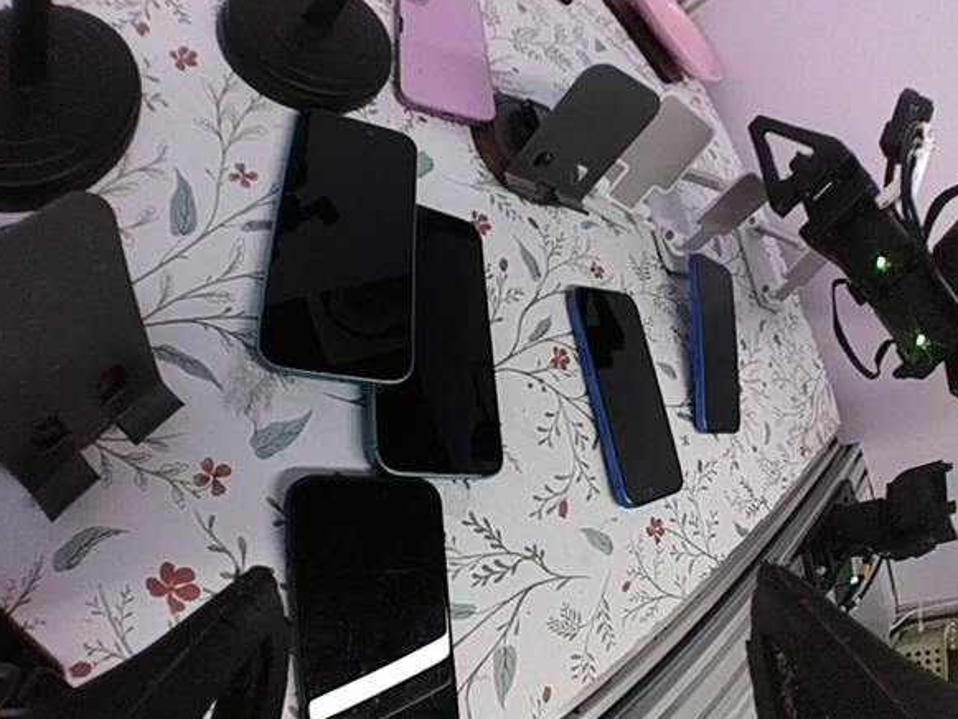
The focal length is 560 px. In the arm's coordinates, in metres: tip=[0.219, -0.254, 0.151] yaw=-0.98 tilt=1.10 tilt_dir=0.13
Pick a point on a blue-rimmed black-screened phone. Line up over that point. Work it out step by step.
Blue-rimmed black-screened phone: pixel (637, 436)
Going straight down, the gripper lands at: (274, 581)
Error right in the image ≈ 0.217 m
Error up in the image ≈ 0.100 m
Image right, in the arm's axes = (cos(yaw), sin(yaw)) = (cos(-0.98), sin(-0.98)) = (0.557, -0.830)
Image up, in the arm's axes = (-sin(yaw), cos(yaw)) = (0.830, 0.557)
Move = error right · image right + error up · image up = 0.217 · (0.557, -0.830) + 0.100 · (0.830, 0.557) = (0.204, -0.124) m
Goal = tip + move = (0.219, -0.254) + (0.204, -0.124) = (0.423, -0.378) m
Distance to move = √(0.204² + (-0.124)²) = 0.239 m
Lined up before moving (within 0.02 m)? 0.239 ≥ 0.02, so no
